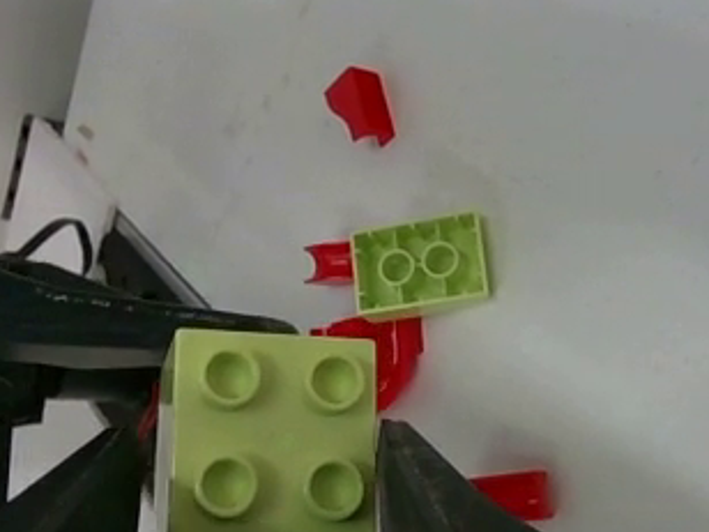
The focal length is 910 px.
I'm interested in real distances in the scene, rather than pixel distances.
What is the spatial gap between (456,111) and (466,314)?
0.076 m

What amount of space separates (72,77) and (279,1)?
1.176ft

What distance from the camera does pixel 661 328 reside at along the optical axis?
27.0 centimetres

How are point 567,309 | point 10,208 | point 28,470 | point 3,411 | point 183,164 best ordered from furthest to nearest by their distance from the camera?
point 10,208, point 28,470, point 183,164, point 567,309, point 3,411

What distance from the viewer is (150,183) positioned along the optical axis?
21.75 inches

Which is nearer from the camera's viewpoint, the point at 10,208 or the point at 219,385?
the point at 219,385

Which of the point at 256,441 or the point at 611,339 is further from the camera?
the point at 611,339

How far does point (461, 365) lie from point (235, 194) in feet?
0.613

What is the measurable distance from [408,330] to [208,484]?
22.1 cm

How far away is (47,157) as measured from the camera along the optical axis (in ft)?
2.281

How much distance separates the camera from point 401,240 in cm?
33.7

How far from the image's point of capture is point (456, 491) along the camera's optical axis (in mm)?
108

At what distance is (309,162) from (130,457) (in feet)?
0.962

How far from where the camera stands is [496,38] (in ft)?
1.096

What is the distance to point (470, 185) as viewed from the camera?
0.337m

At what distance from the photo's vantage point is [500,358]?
12.50 inches

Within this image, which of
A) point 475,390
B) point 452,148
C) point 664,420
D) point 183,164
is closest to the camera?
point 664,420

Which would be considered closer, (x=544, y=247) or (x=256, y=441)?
(x=256, y=441)

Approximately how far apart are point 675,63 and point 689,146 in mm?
26

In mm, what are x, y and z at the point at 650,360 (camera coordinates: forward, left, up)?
(271, -86, -28)

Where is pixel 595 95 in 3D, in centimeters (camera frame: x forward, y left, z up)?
(29.7, -7.6, 5.3)

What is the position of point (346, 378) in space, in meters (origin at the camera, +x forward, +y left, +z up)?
(0.143, 0.001, -0.018)

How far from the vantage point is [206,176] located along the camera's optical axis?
499 mm
